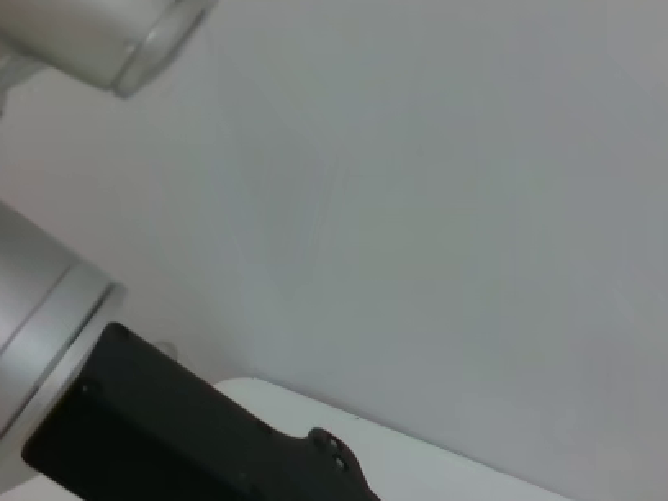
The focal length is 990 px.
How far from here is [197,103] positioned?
678 millimetres

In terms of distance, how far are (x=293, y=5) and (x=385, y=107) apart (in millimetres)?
83

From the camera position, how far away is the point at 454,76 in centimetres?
48.7

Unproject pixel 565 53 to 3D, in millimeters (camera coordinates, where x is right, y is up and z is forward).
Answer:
(101, 86, 427)

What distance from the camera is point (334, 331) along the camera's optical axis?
0.68m

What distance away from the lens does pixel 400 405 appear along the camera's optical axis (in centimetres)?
65.3

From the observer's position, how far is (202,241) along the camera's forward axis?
0.76 meters

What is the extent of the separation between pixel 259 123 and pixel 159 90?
0.11 metres

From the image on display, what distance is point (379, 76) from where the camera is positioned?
53.1cm

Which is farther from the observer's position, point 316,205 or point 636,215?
point 316,205

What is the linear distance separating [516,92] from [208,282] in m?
0.38

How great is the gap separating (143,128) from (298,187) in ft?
0.58

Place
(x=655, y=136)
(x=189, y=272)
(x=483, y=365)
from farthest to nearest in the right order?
(x=189, y=272)
(x=483, y=365)
(x=655, y=136)

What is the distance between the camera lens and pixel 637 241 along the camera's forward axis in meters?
0.44

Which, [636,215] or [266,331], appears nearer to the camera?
[636,215]

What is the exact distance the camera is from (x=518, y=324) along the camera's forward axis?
1.725ft

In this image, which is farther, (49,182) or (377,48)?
(49,182)

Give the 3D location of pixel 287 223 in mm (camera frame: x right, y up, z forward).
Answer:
(-31, 18, 662)

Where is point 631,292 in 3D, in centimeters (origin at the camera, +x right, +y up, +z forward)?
(13.7, -1.9, 45.3)

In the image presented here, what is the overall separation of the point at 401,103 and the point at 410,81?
0.01 metres

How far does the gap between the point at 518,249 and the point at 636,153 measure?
3.91 inches

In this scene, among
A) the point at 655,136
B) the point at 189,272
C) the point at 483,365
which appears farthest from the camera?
the point at 189,272

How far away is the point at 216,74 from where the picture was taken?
64.6 centimetres
